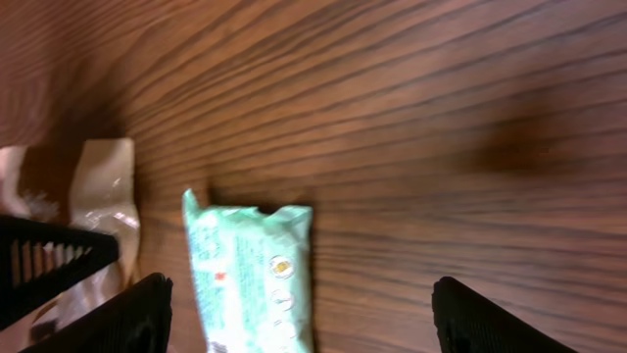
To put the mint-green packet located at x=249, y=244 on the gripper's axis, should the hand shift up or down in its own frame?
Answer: down
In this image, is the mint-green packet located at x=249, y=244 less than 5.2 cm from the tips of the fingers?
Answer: no
